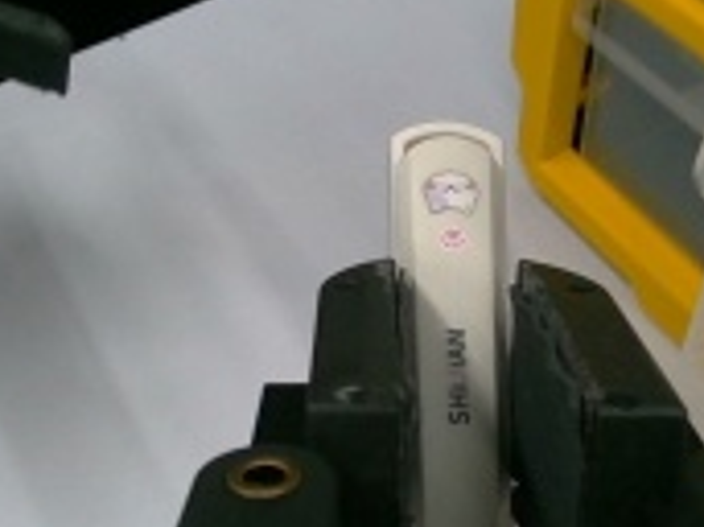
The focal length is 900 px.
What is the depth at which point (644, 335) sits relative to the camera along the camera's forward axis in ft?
1.07

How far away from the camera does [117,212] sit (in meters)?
0.38

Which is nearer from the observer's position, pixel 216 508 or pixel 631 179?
pixel 216 508

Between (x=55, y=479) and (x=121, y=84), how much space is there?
0.20m

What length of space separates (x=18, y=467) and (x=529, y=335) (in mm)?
270

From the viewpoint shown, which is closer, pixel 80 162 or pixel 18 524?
pixel 18 524

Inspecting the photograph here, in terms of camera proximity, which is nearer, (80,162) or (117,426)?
(117,426)

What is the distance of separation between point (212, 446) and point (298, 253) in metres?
0.09

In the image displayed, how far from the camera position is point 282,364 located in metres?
0.33

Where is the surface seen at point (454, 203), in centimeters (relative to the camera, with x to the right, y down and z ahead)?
(1.1, -0.6, 9.3)

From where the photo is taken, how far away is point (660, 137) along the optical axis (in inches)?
11.79

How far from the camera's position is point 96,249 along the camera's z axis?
14.56 inches

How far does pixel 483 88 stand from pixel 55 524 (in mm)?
256

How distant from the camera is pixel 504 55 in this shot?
0.42m

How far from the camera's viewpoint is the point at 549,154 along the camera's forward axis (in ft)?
1.14

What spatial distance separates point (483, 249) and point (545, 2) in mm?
229

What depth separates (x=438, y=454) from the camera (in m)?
0.09

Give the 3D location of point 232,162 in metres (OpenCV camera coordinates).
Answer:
(-0.052, -0.044, 0.395)

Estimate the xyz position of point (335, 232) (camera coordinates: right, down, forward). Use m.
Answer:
(-0.007, -0.013, 0.366)

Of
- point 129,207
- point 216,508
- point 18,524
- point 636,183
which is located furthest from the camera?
point 129,207

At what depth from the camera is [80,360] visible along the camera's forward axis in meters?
0.34

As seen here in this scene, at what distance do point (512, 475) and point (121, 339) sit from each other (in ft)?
0.90

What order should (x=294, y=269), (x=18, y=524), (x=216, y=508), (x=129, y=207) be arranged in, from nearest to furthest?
(x=216, y=508) → (x=18, y=524) → (x=294, y=269) → (x=129, y=207)
